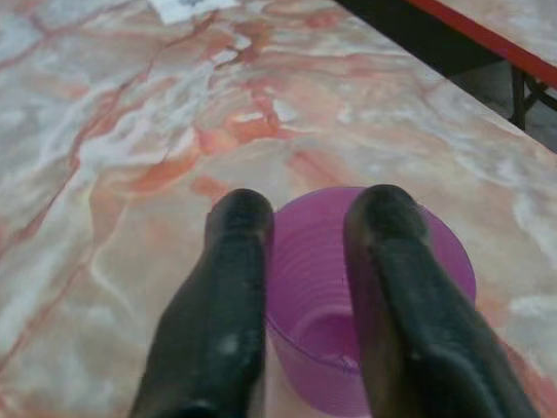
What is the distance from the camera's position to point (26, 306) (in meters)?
0.247

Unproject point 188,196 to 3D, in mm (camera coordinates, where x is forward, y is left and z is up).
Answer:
(303, 65, 9)

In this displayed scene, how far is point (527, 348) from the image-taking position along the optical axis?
0.220 meters

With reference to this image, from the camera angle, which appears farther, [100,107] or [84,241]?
[100,107]

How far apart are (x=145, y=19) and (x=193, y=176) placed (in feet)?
1.022

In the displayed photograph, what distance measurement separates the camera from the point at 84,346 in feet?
0.752

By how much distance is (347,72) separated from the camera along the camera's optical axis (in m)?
0.413

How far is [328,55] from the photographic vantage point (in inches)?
17.19

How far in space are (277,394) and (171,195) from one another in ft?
0.529

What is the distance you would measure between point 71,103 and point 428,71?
13.72 inches

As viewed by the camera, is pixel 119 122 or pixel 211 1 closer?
pixel 119 122

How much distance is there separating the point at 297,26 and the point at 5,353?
0.426m

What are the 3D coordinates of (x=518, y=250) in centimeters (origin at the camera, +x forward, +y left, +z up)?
(26.1, -15.1, -2.6)

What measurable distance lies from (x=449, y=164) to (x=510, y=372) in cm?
27.6

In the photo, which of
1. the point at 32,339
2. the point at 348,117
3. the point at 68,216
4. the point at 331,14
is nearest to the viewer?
the point at 32,339

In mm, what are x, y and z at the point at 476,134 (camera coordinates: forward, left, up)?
(340, -163, 62)

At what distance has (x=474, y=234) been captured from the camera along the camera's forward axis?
27.1 cm

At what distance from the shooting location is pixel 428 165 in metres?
0.316

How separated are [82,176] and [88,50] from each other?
220 mm

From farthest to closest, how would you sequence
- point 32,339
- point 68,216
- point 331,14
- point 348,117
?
point 331,14, point 348,117, point 68,216, point 32,339

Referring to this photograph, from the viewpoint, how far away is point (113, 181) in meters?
0.317

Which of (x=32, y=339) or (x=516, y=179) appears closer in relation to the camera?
(x=32, y=339)

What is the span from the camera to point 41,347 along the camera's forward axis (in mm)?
231
